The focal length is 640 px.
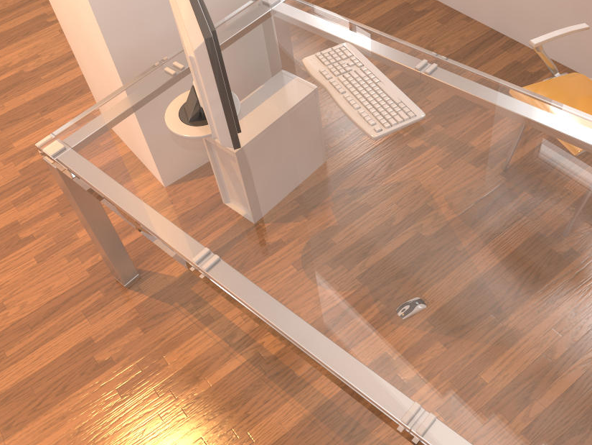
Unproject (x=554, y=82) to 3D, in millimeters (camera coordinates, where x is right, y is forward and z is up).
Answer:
(970, 2384, 525)

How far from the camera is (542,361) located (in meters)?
1.37

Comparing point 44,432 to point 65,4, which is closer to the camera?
point 44,432

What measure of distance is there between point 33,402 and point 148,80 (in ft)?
4.01

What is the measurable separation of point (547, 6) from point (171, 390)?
244cm

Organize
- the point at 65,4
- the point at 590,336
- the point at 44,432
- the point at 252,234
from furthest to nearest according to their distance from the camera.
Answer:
the point at 65,4 → the point at 44,432 → the point at 252,234 → the point at 590,336

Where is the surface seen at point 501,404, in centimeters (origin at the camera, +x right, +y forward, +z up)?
(43, 132, -38)

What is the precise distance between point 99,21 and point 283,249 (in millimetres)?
1178

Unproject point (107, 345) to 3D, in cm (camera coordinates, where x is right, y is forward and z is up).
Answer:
(-72, 242, -47)

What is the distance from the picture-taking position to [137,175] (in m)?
1.90

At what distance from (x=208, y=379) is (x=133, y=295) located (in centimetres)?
52

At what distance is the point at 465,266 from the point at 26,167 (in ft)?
7.80

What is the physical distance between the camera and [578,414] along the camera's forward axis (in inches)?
50.6

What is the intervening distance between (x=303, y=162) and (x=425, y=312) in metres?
0.60

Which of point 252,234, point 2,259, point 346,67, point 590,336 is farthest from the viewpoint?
point 2,259

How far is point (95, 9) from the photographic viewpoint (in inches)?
87.5

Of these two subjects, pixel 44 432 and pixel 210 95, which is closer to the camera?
pixel 210 95

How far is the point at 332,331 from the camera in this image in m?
1.48

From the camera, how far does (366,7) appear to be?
3677 millimetres

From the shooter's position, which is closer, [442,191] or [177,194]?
[442,191]

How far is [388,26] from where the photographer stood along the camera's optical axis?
3.53 meters

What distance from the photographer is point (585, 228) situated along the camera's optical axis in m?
1.58

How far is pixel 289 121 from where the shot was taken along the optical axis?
1.98m
